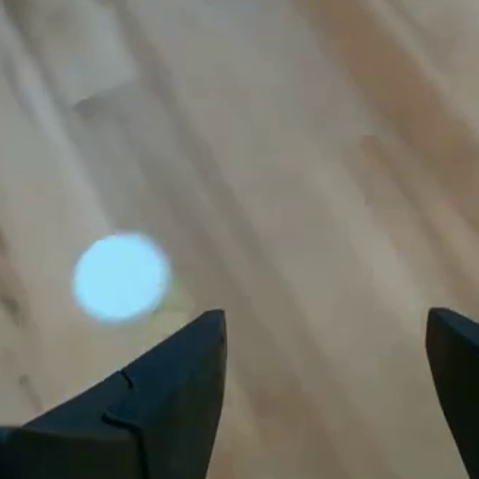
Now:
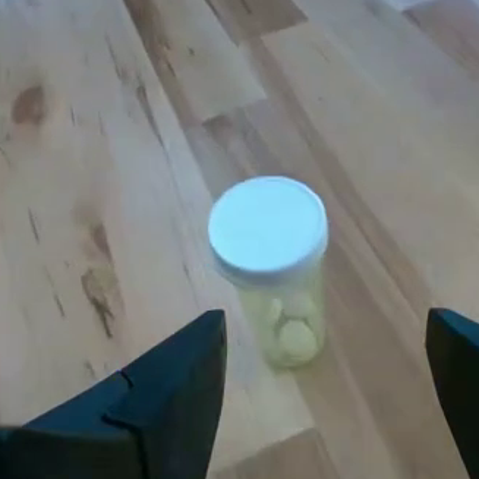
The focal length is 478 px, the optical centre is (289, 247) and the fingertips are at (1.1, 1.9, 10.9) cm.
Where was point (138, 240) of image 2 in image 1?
[31, 237]
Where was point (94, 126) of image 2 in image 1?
out of view
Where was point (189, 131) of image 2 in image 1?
[64, 115]
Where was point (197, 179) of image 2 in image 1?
[76, 170]
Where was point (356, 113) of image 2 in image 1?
[221, 92]
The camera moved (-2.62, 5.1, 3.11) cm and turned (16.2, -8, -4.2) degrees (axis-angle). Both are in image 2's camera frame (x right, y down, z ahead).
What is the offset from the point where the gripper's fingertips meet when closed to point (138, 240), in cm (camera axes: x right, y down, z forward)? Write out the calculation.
Match in image 1: (31, 237)
Lens distortion: small
With the camera's turn undone = (31, 237) rotated by (-16.2, 8, 4.2) degrees = (102, 355)
Disparity in y = 355 - 240 = 115 px
Pixels from centre = 355 - 247 = 108 px
Depth = (focal length * move down - pixels from centre * move ahead) / disparity = (478 * 5.1 - 108 * 3.11) / 115 = (2437.8 - 335.88) / 115 = 2101.92 / 115 = 18.3 cm
Right of the camera = (x - centre x) * depth / focal length = (138 - 289) * 18.3 / 478 = -5.8 cm
Down from the camera = (y - centre y) * depth / focal length = (240 - 247) * 18.3 / 478 = -0.3 cm
From the fingertips = (right, down, depth) - fingertips = (-5.8, -0.3, 18.3) - (1.1, 1.9, 10.9) = (-6.9, -2.2, 7.4) cm
If I closed now, would that point be between the fingertips? no
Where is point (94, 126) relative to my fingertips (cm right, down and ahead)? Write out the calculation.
Match in image 1: out of view, so can't triangulate
Estimated depth: about 22.4 cm
Right of the camera = (x - centre x) * depth / focal length = (94 - 289) * 22.4 / 478 = -9.1 cm
Down from the camera = (y - centre y) * depth / focal length = (126 - 247) * 22.4 / 478 = -5.7 cm
From the fingertips = (right, down, depth) - fingertips = (-9.1, -5.7, 22.4) - (1.1, 1.9, 10.9) = (-10.2, -7.6, 11.5) cm
If I closed now, would that point be between the fingertips? no
